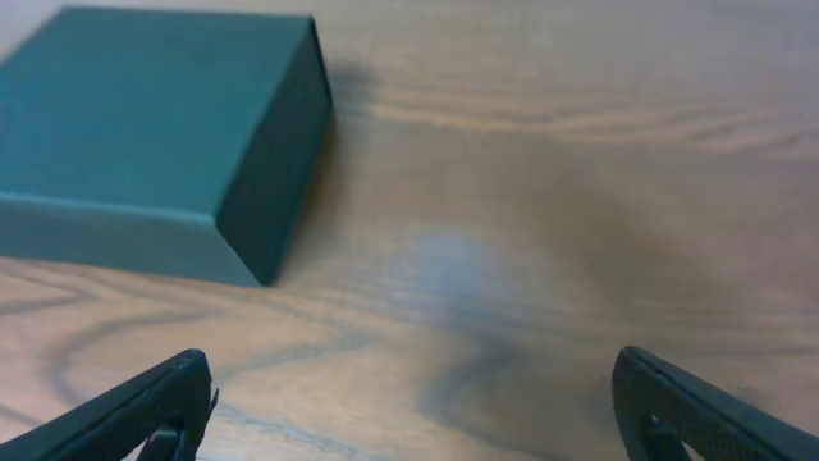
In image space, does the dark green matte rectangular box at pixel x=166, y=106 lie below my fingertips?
no

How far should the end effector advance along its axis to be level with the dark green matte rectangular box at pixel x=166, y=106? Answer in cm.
17.7 centimeters

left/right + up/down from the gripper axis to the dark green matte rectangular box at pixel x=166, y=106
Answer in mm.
141 millimeters to the left and 35 millimeters up

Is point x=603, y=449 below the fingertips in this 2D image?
yes

